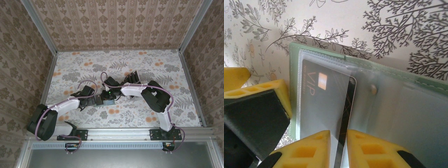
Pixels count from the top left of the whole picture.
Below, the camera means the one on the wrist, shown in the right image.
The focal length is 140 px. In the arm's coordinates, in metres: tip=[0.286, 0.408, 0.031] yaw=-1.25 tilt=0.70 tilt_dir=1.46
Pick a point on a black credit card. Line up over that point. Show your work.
Black credit card: at (323, 105)
Where the gripper would land: (349, 128)
Error right in the picture ≈ -0.025 m
Error up in the picture ≈ 0.014 m
Picture right, in the arm's axes = (cos(yaw), sin(yaw)) = (cos(-1.25), sin(-1.25)) = (0.315, -0.949)
Picture up, in the arm's axes = (-sin(yaw), cos(yaw)) = (0.949, 0.315)
Move = error right × picture right + error up × picture up = -0.025 × (0.315, -0.949) + 0.014 × (0.949, 0.315) = (0.005, 0.028) m
Target = tip + move = (0.286, 0.408) + (0.005, 0.028) = (0.291, 0.436) m
Distance to move = √(0.005² + 0.028²) = 0.028 m
Lined up already (within 0.02 m)? 0.028 ≥ 0.02, so no
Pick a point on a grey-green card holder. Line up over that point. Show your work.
Grey-green card holder: at (406, 112)
Where the gripper would land: (349, 128)
Error right in the picture ≈ 0.038 m
Error up in the picture ≈ 0.020 m
Picture right, in the arm's axes = (cos(yaw), sin(yaw)) = (cos(-1.25), sin(-1.25)) = (0.315, -0.949)
Picture up, in the arm's axes = (-sin(yaw), cos(yaw)) = (0.949, 0.315)
Move = error right × picture right + error up × picture up = 0.038 × (0.315, -0.949) + 0.020 × (0.949, 0.315) = (0.031, -0.030) m
Target = tip + move = (0.286, 0.408) + (0.031, -0.030) = (0.317, 0.378) m
Distance to move = √(0.031² + (-0.030)²) = 0.043 m
Lined up already (within 0.02 m)? 0.043 ≥ 0.02, so no
